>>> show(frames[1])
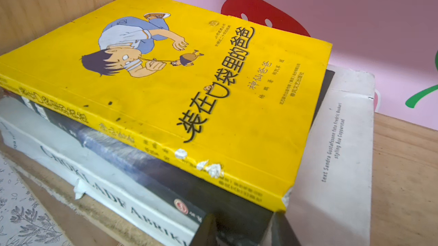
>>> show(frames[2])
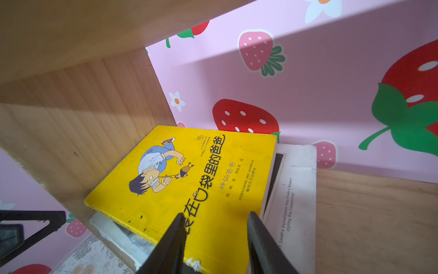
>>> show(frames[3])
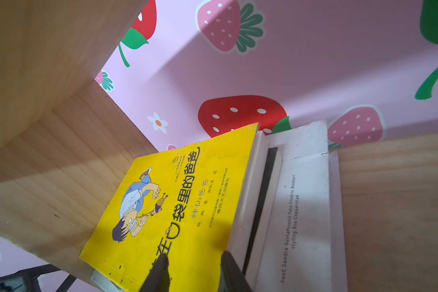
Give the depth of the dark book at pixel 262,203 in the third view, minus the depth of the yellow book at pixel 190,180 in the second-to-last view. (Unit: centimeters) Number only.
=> -3.8
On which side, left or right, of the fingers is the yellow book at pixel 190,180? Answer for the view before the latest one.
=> left
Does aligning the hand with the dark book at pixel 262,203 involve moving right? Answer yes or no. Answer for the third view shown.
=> Yes.
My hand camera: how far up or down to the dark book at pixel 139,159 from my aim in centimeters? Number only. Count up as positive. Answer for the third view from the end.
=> +0.8
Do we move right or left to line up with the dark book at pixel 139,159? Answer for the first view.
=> left
